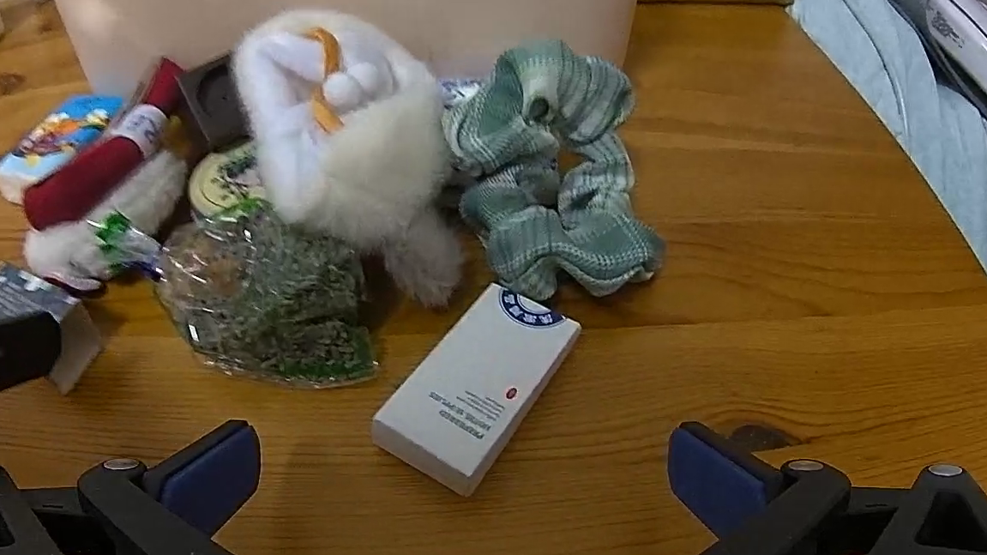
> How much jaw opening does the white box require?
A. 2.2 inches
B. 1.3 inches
B
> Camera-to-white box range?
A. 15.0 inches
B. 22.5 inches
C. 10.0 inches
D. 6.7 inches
D
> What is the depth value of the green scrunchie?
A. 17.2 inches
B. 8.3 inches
B
